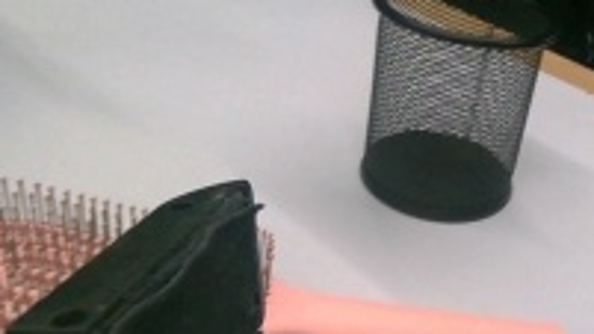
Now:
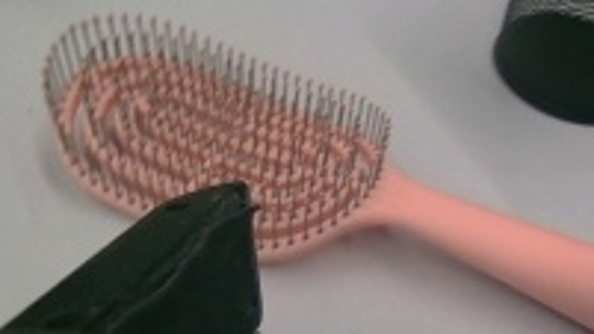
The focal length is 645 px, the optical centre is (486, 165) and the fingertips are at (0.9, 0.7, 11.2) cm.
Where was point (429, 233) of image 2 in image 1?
out of view
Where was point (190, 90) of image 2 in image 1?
[52, 245]
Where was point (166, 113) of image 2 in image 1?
[26, 272]
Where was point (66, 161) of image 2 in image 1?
out of view
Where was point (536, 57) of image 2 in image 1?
[401, 170]
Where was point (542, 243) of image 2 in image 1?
[440, 324]
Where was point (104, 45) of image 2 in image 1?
out of view
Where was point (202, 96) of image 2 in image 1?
[66, 248]
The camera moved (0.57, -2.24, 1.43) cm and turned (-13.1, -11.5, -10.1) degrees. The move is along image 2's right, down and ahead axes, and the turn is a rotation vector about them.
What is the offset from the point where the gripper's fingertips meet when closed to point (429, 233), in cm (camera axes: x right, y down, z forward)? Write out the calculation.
Match in image 1: out of view, so can't triangulate
Depth by eye ≈ 22.1 cm
Right of the camera = (x - centre x) × depth / focal length = (429 - 486) × 22.1 / 645 = -2.0 cm
Down from the camera = (y - centre y) × depth / focal length = (233 - 165) × 22.1 / 645 = 2.3 cm
From the fingertips = (right, down, depth) - fingertips = (-2.0, 2.3, 22.1) - (0.9, 0.7, 11.2) = (-2.9, 1.6, 10.9) cm
If I closed now, would that point be between the fingertips? no
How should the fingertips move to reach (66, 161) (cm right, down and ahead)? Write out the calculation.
Match in image 1: out of view, so can't triangulate
Depth by eye ≈ 21.6 cm
Right of the camera = (x - centre x) × depth / focal length = (66 - 486) × 21.6 / 645 = -14.1 cm
Down from the camera = (y - centre y) × depth / focal length = (161 - 165) × 21.6 / 645 = -0.1 cm
From the fingertips = (right, down, depth) - fingertips = (-14.1, -0.1, 21.6) - (0.9, 0.7, 11.2) = (-15.0, -0.8, 10.4) cm
If I closed now, would that point be between the fingertips? no
